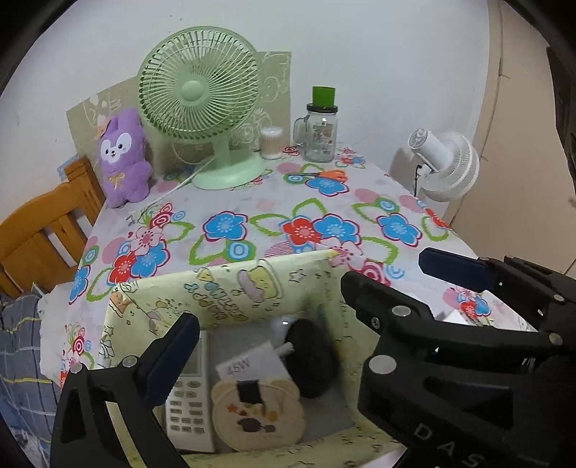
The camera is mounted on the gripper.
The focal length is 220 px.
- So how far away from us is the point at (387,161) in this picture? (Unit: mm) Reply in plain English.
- Somewhere near 762 millimeters.
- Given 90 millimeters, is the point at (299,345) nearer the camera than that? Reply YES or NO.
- NO
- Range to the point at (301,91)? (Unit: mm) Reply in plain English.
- I'd estimate 482 millimeters.
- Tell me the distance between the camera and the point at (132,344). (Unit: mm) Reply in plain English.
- Roughly 145 millimeters from the viewpoint.
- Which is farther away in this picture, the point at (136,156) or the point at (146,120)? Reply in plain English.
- It would be the point at (136,156).
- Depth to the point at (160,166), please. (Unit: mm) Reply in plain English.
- Around 479 millimeters.
